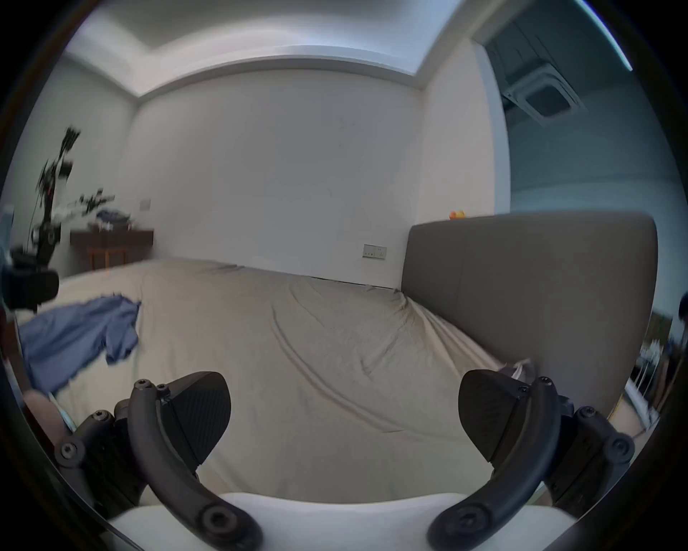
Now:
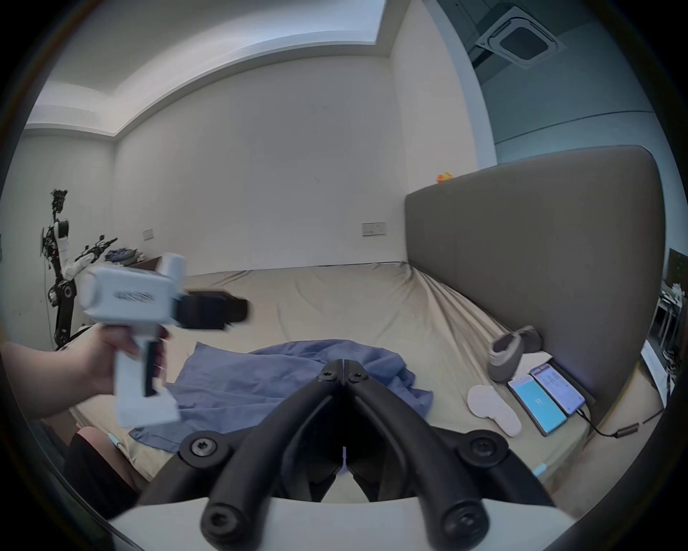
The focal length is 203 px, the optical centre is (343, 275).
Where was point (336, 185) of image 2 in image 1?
[347, 202]
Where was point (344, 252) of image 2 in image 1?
[340, 269]
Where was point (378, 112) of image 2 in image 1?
[402, 142]
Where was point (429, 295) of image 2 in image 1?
[426, 324]
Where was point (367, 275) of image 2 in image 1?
[363, 296]
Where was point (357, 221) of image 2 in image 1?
[359, 241]
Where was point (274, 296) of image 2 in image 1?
[268, 297]
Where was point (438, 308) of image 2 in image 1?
[436, 337]
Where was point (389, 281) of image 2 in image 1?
[385, 305]
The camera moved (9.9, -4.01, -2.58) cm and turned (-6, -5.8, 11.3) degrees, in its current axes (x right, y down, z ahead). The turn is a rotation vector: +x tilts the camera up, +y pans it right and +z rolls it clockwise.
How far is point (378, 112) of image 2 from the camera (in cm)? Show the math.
Same point in image 1: (402, 142)
Lens distortion: too large to triangulate
Depth by eye ≈ 123.1 cm
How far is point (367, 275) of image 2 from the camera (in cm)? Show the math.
Same point in image 1: (363, 296)
Lens distortion: small
Corrected for the turn = (363, 296) rotated by (6, 5.8, -11.3) degrees = (385, 269)
Shift in x = 385 − 367 = 18 px
Pixels from centre = 385 − 343 = 42 px
Depth = (focal length × move right − pixels from centre × move ahead) / shift = (203 × 9.9 − 42 × (-2.58)) / 18 = (2009.7 − (-108.36)) / 18 = 2118.06 / 18 = 117.7 cm
